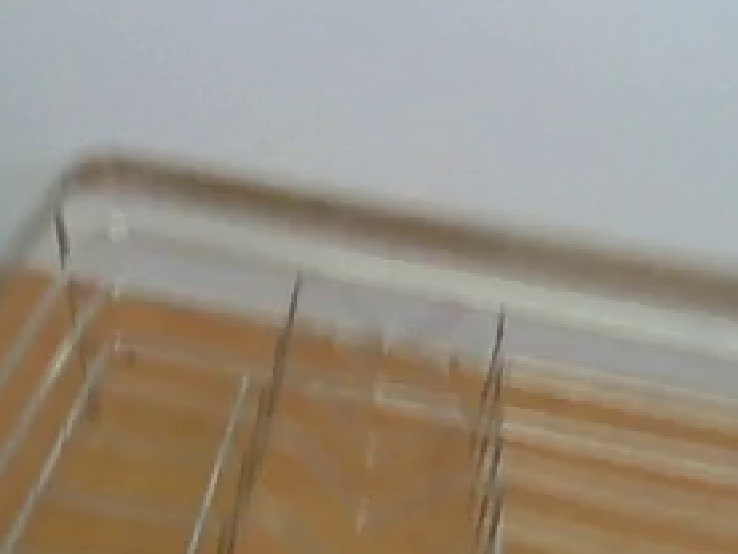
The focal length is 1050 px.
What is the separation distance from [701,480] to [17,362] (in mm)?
310

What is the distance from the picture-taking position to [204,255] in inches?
20.32

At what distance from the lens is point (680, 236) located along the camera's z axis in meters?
0.482

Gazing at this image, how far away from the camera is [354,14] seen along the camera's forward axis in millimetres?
437

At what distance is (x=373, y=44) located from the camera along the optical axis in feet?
1.456

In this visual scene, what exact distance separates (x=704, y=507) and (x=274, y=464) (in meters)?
0.186

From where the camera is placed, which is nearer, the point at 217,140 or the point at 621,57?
the point at 621,57

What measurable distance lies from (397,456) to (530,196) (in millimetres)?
130

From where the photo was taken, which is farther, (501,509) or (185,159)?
(185,159)

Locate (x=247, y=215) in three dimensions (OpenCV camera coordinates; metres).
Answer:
(-0.058, -0.030, 0.496)

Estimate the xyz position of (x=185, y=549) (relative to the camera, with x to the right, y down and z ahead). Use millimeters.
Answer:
(-69, 102, 400)

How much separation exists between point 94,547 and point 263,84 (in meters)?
0.206

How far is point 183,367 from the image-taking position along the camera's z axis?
0.486 metres

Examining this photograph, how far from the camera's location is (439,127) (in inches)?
18.22

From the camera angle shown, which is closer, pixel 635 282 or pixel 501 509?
pixel 501 509

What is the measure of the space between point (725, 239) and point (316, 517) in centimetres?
21.9

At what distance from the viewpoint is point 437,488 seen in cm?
45.4

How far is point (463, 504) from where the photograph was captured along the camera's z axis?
1.476 feet

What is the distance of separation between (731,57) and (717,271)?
0.106 meters

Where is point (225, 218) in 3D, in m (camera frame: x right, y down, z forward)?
(-0.069, -0.029, 0.499)

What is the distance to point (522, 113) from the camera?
45.5 centimetres
